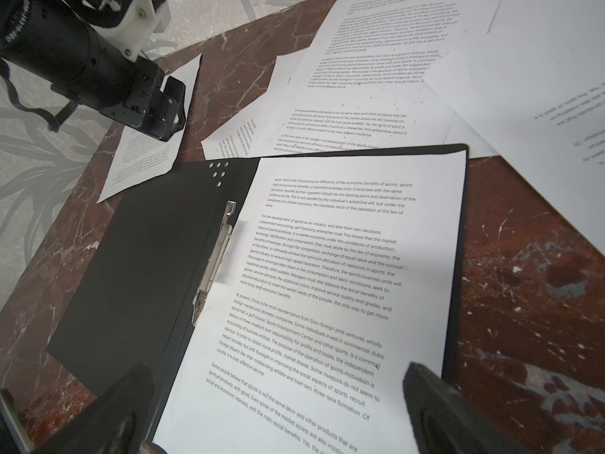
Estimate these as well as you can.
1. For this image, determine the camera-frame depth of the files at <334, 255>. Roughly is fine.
Somewhere near 23 cm.
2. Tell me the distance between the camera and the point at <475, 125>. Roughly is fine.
24 cm.
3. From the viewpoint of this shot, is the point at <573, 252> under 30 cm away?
yes
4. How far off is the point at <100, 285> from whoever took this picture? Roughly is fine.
The camera is 35 cm from the point at <100, 285>.
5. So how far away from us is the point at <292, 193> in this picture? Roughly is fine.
It's about 28 cm away.
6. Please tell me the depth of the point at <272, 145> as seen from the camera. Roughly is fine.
Approximately 33 cm.
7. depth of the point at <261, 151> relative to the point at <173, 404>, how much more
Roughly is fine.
Around 10 cm, I think.
